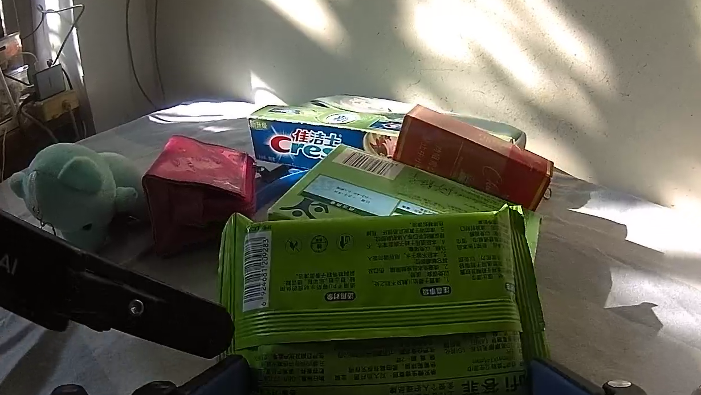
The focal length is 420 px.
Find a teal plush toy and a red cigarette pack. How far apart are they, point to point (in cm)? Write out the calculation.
Teal plush toy: pixel (75, 188), depth ≈ 19.2 cm
Red cigarette pack: pixel (436, 142), depth ≈ 22.8 cm
Difference across the image ≈ 21.0 cm
Depth difference = 22.8 − 19.2 = 3.6 cm
Distance = √(difference across the image² + depth difference²) = √(21.0² + 3.6²) = 21.3 cm
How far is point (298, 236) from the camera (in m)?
0.14
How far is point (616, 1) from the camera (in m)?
0.26
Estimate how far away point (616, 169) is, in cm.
33.5
